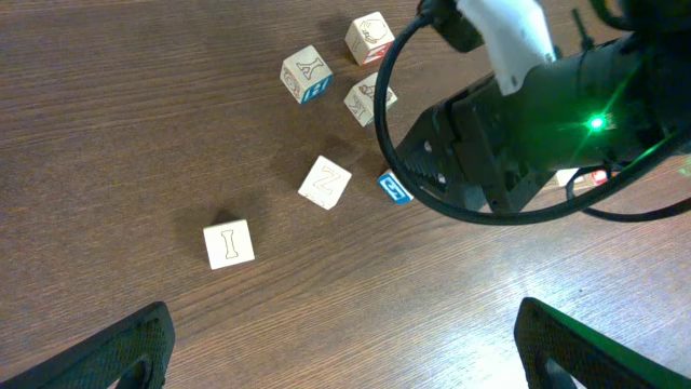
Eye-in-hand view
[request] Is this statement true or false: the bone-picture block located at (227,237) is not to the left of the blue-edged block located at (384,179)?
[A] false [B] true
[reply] A
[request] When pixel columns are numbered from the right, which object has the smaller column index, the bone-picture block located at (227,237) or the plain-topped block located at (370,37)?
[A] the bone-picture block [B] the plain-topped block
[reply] B
